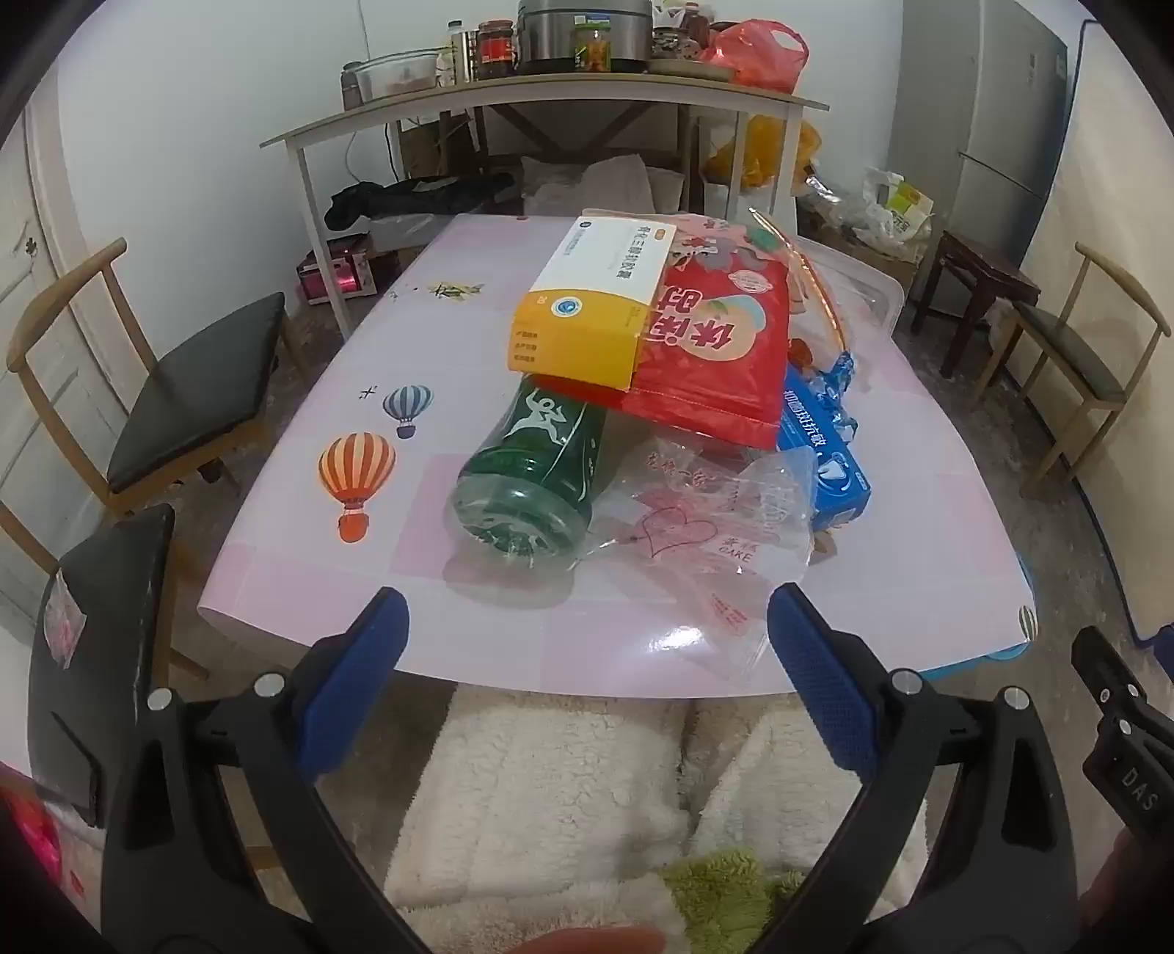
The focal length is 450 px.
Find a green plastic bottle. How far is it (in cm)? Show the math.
Location: (533, 470)
Opposite edges: (474, 452), (590, 496)
Size in pixels = sqrt((590 - 474)^2 + (496 - 452)^2) = 124 px
Physical size: about 6.1 cm
Depth = focal length * physical size / size in pixels = 450 * 6.1 / 124 = 22.1 cm
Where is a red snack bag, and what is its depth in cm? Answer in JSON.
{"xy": [716, 346], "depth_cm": 25.0}
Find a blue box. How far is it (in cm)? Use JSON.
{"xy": [826, 456], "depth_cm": 22.4}
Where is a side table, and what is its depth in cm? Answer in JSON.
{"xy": [543, 91], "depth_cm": 61.2}
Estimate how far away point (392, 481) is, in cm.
27.9
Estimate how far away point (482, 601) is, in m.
0.225
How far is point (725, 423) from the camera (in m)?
0.233
